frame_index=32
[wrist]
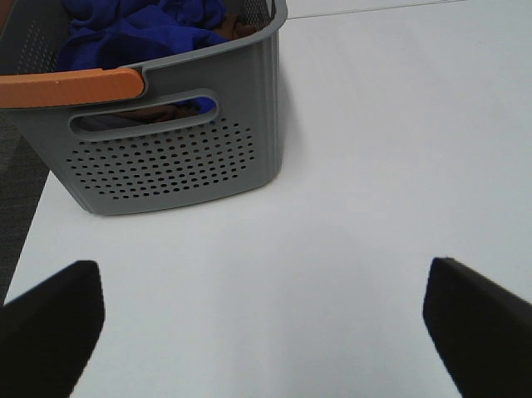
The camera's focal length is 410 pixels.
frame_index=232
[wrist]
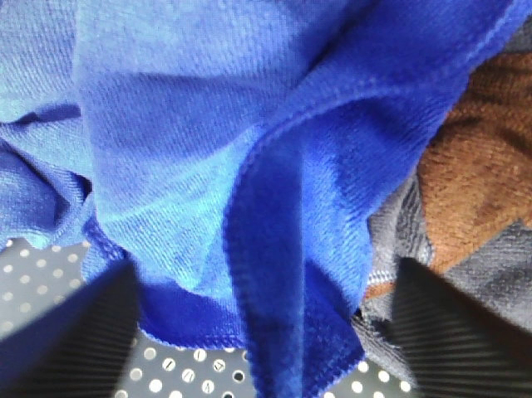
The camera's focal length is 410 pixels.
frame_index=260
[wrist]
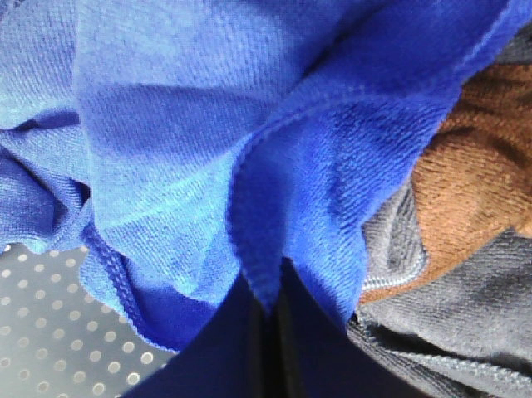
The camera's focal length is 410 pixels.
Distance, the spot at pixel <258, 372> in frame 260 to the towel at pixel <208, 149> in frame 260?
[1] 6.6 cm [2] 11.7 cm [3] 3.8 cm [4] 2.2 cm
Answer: 1
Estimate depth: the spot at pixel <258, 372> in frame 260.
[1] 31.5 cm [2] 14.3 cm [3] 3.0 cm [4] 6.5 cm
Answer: 4
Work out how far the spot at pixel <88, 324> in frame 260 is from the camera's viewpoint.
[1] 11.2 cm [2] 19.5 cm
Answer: 2
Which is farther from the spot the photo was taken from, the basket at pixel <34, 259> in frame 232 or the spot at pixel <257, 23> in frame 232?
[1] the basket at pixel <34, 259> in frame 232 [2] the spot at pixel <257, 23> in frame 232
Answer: 1
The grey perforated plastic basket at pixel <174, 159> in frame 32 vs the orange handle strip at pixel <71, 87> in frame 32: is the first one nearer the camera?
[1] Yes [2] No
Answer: 2
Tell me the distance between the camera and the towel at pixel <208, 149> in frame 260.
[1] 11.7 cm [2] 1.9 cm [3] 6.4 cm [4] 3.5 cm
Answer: 1
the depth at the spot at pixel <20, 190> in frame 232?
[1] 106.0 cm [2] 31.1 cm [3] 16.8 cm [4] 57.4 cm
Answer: 3
